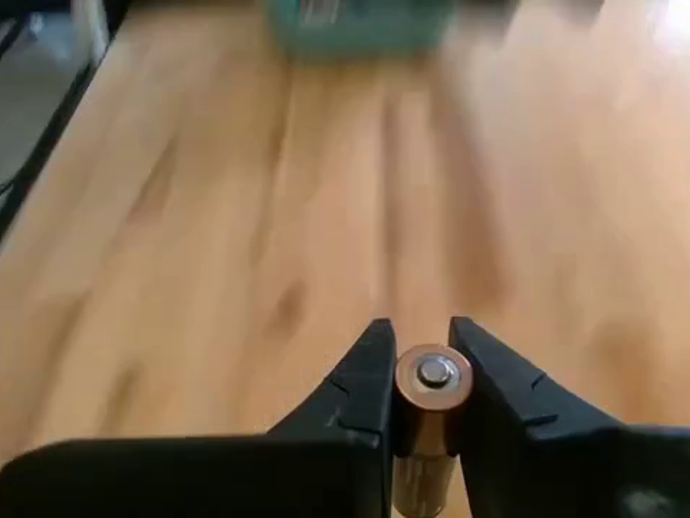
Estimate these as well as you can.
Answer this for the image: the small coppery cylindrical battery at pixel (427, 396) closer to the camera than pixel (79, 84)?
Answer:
Yes.
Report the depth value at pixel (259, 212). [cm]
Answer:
Approximately 38.5 centimetres.
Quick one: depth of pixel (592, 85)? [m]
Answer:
About 0.416 metres from the camera.
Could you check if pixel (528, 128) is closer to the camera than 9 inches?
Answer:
No.
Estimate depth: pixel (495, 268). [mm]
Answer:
Roughly 323 millimetres.
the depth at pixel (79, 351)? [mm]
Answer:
Looks like 334 millimetres.
